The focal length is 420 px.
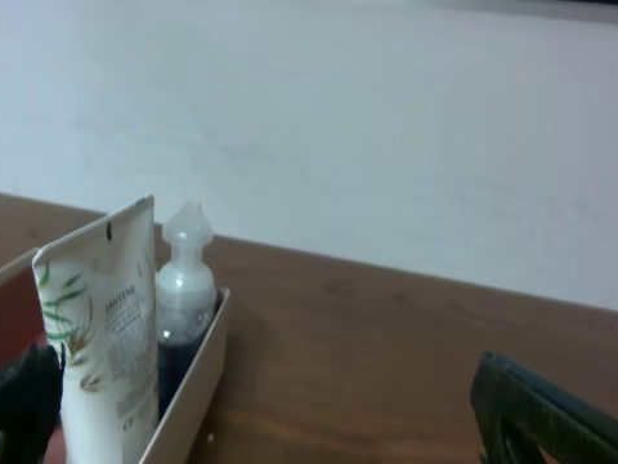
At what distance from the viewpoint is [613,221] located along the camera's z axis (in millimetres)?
592

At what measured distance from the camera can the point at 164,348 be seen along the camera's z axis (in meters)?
0.285

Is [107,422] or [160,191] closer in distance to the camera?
[107,422]

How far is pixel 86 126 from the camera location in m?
0.610

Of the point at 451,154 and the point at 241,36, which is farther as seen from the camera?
the point at 451,154

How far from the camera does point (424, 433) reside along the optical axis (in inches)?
14.67

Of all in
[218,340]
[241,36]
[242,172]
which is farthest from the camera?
[242,172]

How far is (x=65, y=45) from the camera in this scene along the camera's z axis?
564 millimetres

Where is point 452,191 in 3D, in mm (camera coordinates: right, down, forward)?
(195, -56, 597)

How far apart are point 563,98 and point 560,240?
0.627 feet

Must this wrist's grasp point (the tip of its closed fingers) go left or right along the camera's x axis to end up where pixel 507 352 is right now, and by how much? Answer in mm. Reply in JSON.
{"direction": "right", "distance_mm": 238}

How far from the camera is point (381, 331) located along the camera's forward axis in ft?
1.641

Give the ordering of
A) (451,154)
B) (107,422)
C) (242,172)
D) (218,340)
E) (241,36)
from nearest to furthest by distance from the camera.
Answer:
(107,422), (218,340), (241,36), (451,154), (242,172)

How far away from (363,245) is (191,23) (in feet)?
1.294

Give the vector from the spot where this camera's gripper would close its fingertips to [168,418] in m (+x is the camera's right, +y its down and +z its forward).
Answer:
(-0.071, 0.072, 0.138)

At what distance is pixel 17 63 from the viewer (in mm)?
581

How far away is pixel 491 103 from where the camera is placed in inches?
21.58

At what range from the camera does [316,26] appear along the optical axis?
0.529 m

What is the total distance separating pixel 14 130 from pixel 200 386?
580 mm

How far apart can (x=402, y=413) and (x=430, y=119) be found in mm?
363

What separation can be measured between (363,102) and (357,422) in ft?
1.271

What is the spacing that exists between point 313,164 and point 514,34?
0.285 metres

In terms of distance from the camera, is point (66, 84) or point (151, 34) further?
point (66, 84)

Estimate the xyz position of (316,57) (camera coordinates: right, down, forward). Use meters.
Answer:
(0.008, -0.226, 0.543)

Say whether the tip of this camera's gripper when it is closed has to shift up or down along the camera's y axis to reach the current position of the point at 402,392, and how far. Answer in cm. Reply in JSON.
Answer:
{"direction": "down", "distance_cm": 12.0}

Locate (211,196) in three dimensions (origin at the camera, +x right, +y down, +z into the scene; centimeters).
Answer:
(-15.1, -5.5, 63.5)

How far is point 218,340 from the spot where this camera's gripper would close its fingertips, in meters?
0.261
